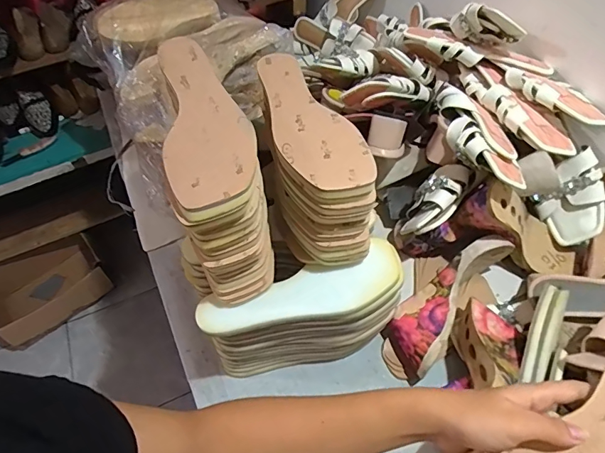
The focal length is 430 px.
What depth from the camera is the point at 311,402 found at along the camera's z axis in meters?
0.377

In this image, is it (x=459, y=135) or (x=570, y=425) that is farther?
(x=459, y=135)

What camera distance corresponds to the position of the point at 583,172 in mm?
662

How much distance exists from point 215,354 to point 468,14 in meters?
0.641

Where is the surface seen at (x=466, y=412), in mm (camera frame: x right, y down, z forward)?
(124, 140, 338)

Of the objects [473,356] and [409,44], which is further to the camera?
[409,44]

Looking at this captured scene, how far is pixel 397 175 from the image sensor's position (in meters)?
0.739

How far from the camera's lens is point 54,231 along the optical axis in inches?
60.24

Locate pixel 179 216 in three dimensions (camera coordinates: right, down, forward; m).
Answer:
(-0.105, -0.008, 0.362)

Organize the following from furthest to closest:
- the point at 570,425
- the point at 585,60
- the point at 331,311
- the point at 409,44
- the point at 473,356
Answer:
the point at 409,44 > the point at 585,60 > the point at 473,356 > the point at 331,311 > the point at 570,425

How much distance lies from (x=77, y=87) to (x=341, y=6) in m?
0.761

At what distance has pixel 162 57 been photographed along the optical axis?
1.561 ft

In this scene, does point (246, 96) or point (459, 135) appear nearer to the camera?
point (459, 135)

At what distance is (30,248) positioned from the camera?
4.959 ft

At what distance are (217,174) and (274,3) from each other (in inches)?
40.36

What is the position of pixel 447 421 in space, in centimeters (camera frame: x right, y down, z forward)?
(11.0, 14.9, 34.1)

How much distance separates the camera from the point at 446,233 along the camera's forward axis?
2.168ft

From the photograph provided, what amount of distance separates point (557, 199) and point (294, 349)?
46.9 cm

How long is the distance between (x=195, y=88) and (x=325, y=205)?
185mm

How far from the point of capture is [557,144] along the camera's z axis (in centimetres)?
62.4

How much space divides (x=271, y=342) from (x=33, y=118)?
3.399 ft

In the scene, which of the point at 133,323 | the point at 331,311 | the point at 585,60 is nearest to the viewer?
the point at 331,311

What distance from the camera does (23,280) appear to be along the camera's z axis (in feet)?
5.361
